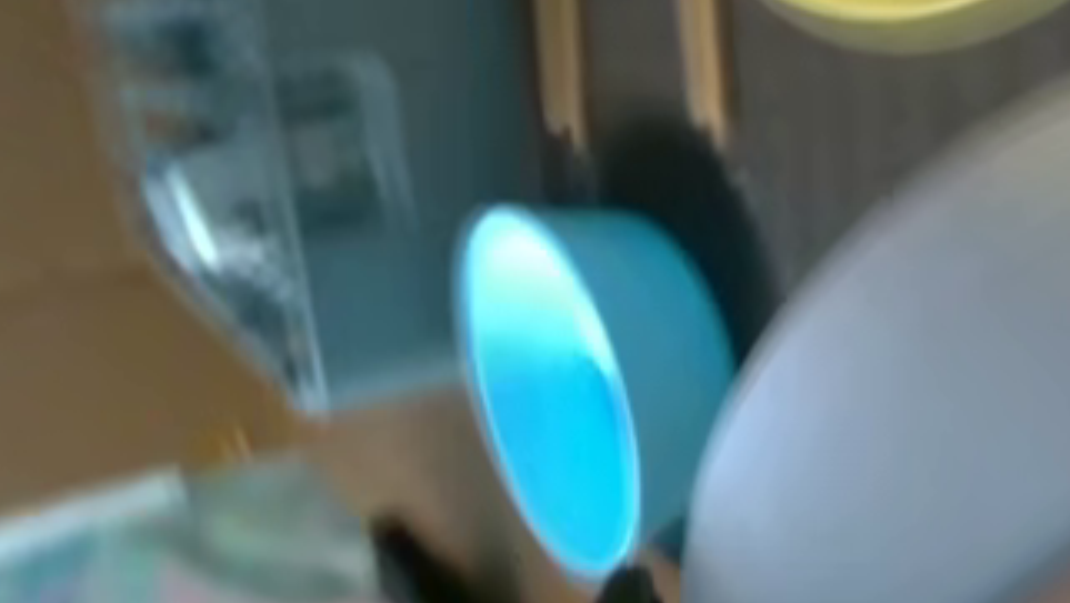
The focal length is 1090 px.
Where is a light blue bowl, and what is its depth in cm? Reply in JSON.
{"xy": [588, 444], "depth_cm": 39.3}
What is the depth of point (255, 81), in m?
0.375
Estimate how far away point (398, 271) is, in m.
0.409
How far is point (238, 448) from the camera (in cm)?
106.0
